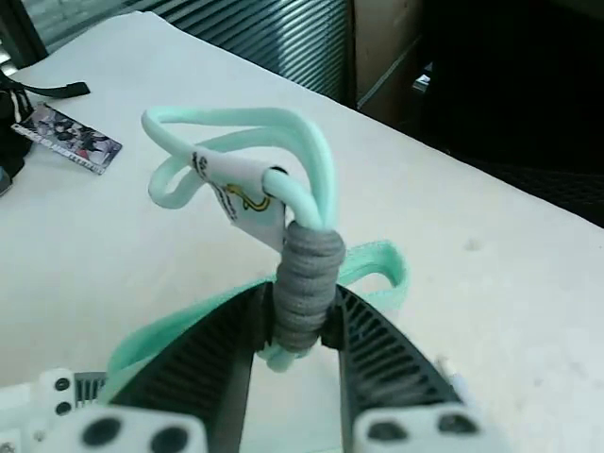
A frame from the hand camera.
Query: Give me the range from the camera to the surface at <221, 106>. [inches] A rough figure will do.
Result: ~21in
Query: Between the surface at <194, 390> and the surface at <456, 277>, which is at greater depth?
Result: the surface at <456, 277>
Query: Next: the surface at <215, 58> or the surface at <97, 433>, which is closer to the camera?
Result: the surface at <97, 433>
